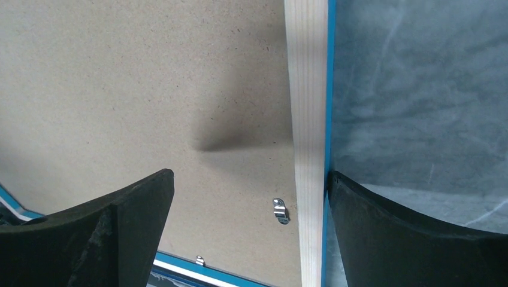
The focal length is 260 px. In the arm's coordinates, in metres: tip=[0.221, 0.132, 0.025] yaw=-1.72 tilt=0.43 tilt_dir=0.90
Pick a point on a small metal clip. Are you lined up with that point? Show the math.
Small metal clip: at (279, 207)
Going straight down, the gripper lands at: (259, 157)
Gap right in the image: about 0.015 m
Gap up in the image: about -0.042 m
Image right, in the arm's axes = (cos(yaw), sin(yaw)) = (cos(-1.72), sin(-1.72)) = (-0.149, -0.989)
Image up, in the arm's axes = (-sin(yaw), cos(yaw)) = (0.989, -0.149)
Move = gap right * image right + gap up * image up = 0.015 * (-0.149, -0.989) + (-0.042) * (0.989, -0.149) = (-0.044, -0.009) m
New position = tip + move = (0.221, 0.132) + (-0.044, -0.009) = (0.177, 0.123) m
Distance to move = sqrt((-0.044)^2 + (-0.009)^2) = 0.045 m
Lined up (within 0.02 m)? 0.045 >= 0.02, so no
